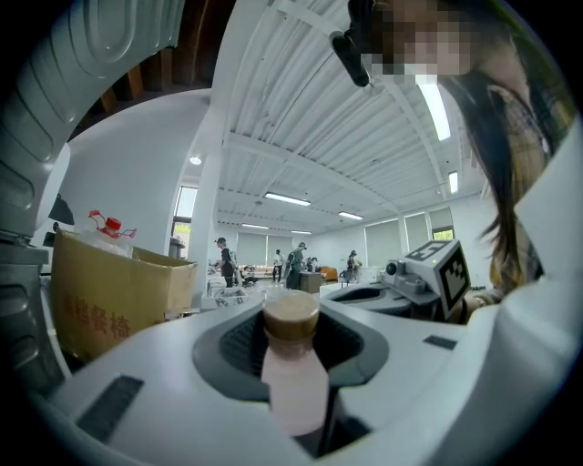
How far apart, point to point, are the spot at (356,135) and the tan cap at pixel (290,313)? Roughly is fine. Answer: It comes to 2.4 metres.
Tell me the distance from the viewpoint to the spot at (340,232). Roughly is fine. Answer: I'd say 5.2 metres.
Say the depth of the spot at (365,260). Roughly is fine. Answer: The camera is 4.6 metres from the spot at (365,260).
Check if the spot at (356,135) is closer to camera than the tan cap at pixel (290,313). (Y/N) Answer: N.
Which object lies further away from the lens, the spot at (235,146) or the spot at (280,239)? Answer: Farther: the spot at (280,239)
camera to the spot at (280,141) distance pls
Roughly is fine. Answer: About 1.9 metres from the camera.
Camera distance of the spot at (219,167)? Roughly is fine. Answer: Roughly 1.7 metres.
